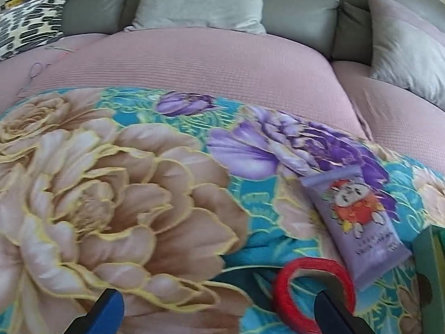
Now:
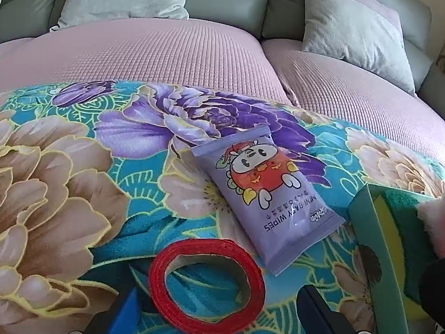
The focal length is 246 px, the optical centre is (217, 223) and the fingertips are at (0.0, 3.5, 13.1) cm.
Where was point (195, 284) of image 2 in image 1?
[303, 292]
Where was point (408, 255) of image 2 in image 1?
out of view
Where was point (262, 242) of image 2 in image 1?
[353, 264]
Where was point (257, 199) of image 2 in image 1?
[353, 230]
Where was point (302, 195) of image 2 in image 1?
[384, 230]
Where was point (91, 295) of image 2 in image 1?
[221, 294]
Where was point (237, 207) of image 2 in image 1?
[336, 234]
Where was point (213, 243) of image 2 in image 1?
[323, 261]
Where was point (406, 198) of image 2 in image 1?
out of view
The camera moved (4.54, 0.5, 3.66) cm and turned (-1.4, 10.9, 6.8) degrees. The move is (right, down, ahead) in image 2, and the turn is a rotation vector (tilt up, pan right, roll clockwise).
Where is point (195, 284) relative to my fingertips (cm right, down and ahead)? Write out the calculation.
In image 1: (303, 292)
Lens distortion: too large to triangulate
Depth by eye ≈ 12.8 cm
Right of the camera = (x - centre x) × depth / focal length = (195 - 217) × 12.8 / 246 = -1.1 cm
Down from the camera = (y - centre y) × depth / focal length = (284 - 223) × 12.8 / 246 = 3.2 cm
Offset = (right, down, depth) - fingertips = (-1.1, 3.2, 12.8) - (0.0, 3.5, 13.1) = (-1.1, -0.3, -0.3) cm
Between the fingers? yes
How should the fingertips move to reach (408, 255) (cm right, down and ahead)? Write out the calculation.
In image 1: out of view, so can't triangulate
Depth by eye ≈ 12.7 cm
Right of the camera ≈ 12.8 cm
Down from the camera ≈ 2.1 cm
Offset = (right, down, depth) - fingertips = (12.8, 2.1, 12.7) - (0.0, 3.5, 13.1) = (12.8, -1.4, -0.4) cm
Between the fingers? no
